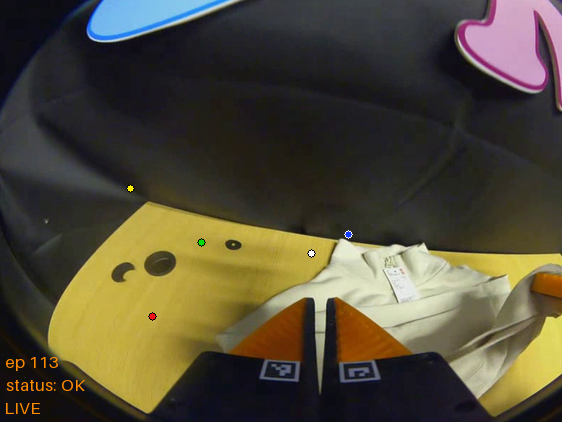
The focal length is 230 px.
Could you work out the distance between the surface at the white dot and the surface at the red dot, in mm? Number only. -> 263
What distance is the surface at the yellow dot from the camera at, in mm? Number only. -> 362
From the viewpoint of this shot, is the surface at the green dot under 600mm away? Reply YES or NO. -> YES.
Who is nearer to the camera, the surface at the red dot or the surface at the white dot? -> surface at the red dot
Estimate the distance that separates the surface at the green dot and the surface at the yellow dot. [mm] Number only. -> 184
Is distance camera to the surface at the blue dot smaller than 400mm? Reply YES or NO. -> YES.
